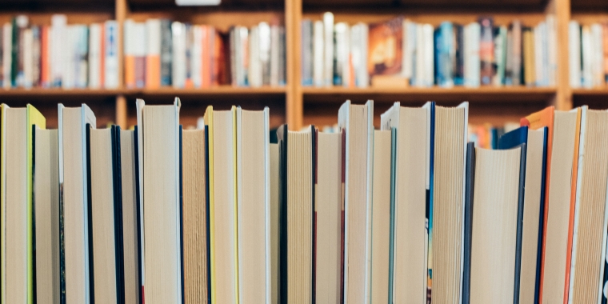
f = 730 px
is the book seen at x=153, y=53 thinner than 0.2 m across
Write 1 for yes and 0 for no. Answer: 1
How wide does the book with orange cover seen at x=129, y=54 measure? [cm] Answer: It's about 12.7 cm across.
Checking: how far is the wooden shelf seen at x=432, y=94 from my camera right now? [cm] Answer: Its depth is about 239.4 cm.
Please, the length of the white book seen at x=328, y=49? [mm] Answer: About 238 mm, I think.
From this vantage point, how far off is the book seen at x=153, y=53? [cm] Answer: About 234.5 cm.
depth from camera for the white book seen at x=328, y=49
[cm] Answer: The white book seen at x=328, y=49 sits about 235.1 cm away.
